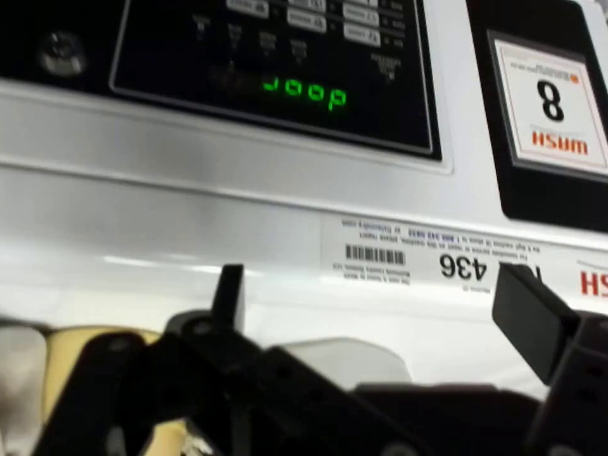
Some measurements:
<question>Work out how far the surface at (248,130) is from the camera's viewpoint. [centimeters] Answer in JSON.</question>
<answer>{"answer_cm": 21.7}</answer>
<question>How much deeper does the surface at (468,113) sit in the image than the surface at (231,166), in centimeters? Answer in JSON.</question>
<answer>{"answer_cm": 6.0}</answer>
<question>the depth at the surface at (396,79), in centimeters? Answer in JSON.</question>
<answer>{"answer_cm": 25.9}</answer>
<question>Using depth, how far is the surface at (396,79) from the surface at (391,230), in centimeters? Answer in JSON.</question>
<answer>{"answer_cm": 8.9}</answer>
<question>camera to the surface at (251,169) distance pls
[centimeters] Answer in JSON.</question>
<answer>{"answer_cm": 21.2}</answer>
